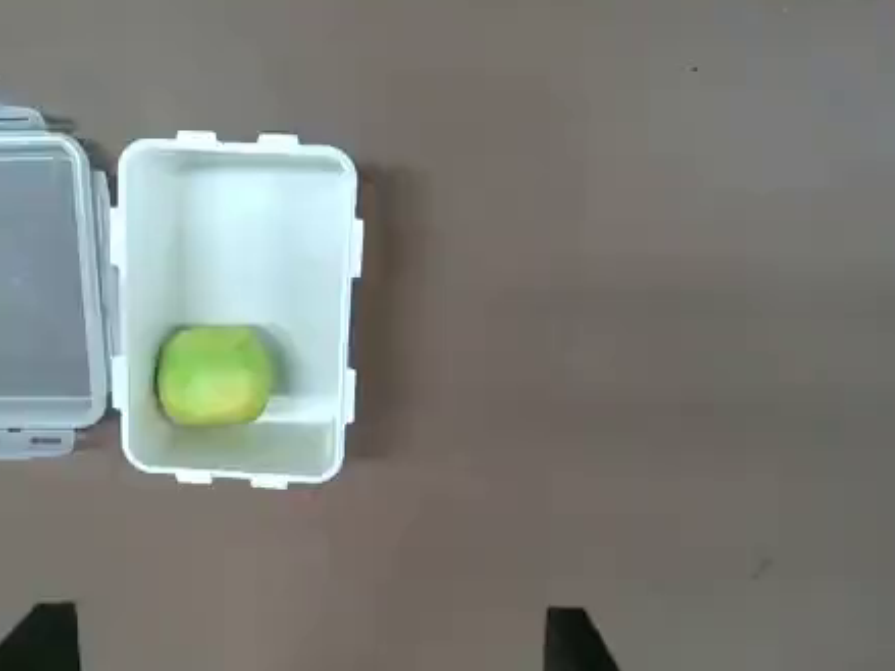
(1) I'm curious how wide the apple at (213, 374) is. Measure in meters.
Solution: 0.079 meters
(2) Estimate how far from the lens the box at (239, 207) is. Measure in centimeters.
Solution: 59.1 centimeters
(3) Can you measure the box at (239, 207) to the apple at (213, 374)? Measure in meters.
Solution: 0.135 meters
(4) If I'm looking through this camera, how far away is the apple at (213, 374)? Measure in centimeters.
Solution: 53.8 centimeters
